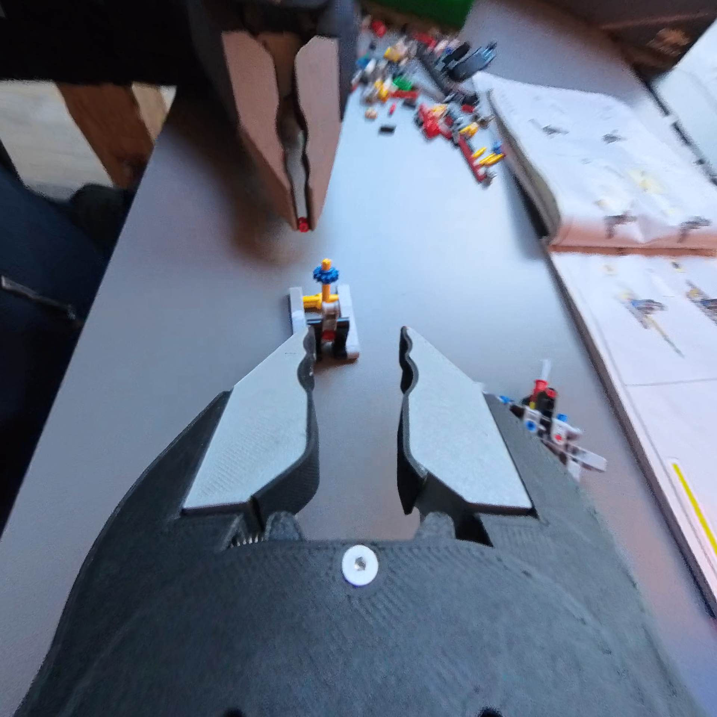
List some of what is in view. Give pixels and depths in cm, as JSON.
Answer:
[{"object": "small grey-framed assembly", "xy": [324, 324], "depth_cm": 16.6}]

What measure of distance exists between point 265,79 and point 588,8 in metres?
0.660

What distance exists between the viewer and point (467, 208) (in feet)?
0.887

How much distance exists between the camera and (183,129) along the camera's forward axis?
0.257m

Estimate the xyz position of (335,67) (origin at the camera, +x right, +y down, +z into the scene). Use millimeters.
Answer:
(-14, -172, 178)

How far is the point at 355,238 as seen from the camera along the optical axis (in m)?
0.238

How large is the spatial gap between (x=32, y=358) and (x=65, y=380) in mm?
69

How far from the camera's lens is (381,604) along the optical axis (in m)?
0.045

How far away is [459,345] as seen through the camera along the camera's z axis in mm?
212

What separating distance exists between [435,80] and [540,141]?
0.464 feet

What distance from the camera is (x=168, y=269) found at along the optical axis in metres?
0.202

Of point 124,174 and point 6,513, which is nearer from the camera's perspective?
point 6,513

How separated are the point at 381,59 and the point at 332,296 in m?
0.337

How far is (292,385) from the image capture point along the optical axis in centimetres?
9.6

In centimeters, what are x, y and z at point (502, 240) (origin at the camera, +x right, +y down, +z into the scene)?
(12.5, -10.3, 26.1)

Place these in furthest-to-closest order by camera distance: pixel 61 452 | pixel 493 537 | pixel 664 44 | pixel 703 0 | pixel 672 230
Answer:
pixel 664 44 > pixel 703 0 > pixel 672 230 > pixel 61 452 > pixel 493 537

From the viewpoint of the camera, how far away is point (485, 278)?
24.0cm

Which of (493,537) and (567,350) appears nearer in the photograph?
(493,537)
